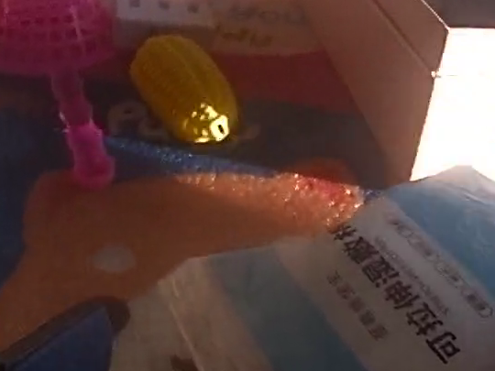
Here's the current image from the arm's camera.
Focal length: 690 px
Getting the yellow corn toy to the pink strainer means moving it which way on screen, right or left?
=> left
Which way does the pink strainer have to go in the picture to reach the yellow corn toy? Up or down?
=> down
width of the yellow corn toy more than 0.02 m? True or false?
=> true
